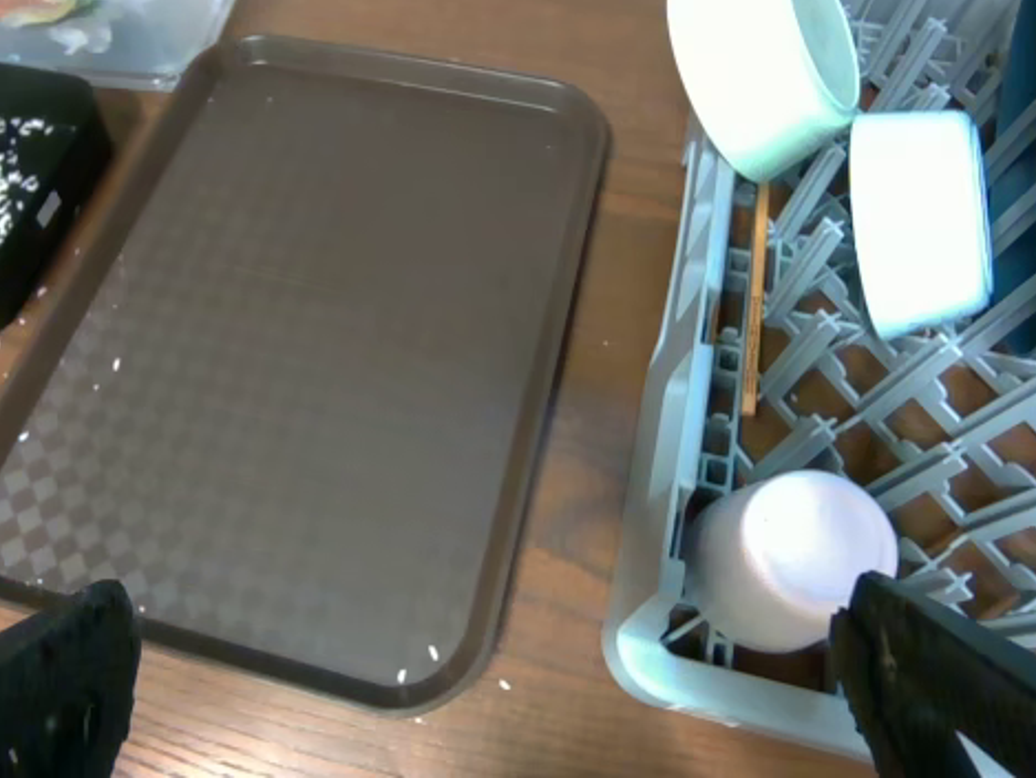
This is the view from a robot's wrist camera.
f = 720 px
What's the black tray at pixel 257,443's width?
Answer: 29.9 centimetres
